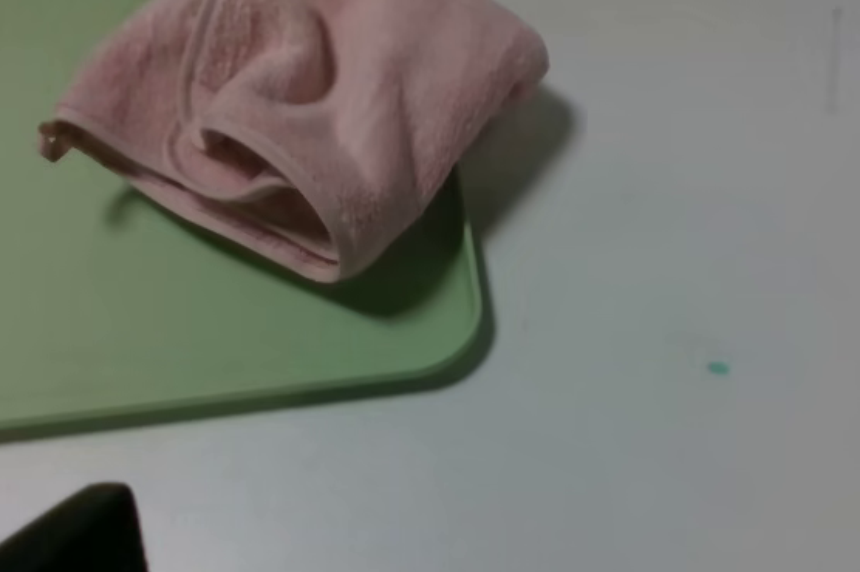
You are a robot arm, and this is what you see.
Tell me which way, left or right, the TCP should go for the light-green plastic tray located at (133, 320).
left
What's the sideways correction so the jaws line up with the pink fluffy terry towel located at (297, 93) in m? Just the number. Positive means right.
-0.086
how far in front of the tool tip is the light-green plastic tray located at (133, 320), along the approach
Give it in m. Just the number.
0.283
what's the forward distance to the pink fluffy terry towel located at (297, 93) from the fingertips along the approach axis
Give it in m. Just the number.
0.301
